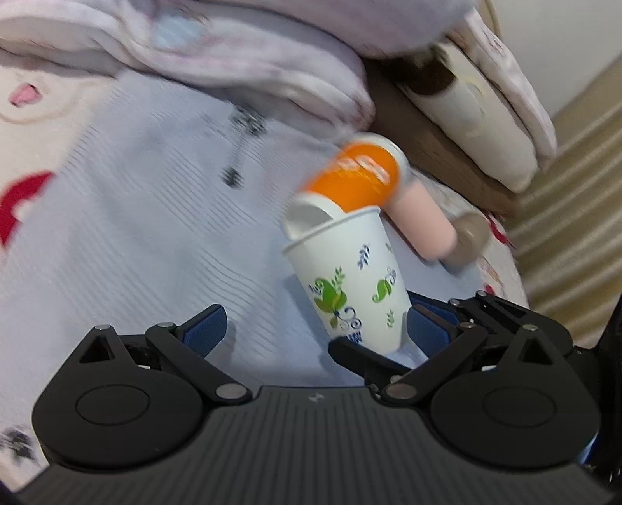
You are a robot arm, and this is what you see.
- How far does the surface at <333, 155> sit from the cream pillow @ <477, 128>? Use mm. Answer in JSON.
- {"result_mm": 342}
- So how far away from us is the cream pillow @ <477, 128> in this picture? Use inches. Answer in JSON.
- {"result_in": 18.9}
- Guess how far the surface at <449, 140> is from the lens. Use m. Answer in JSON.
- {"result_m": 0.544}
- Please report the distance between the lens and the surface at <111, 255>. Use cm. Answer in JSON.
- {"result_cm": 16.0}
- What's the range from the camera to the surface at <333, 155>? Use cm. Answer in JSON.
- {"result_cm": 36.3}
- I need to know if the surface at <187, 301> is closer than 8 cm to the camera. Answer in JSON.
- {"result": false}
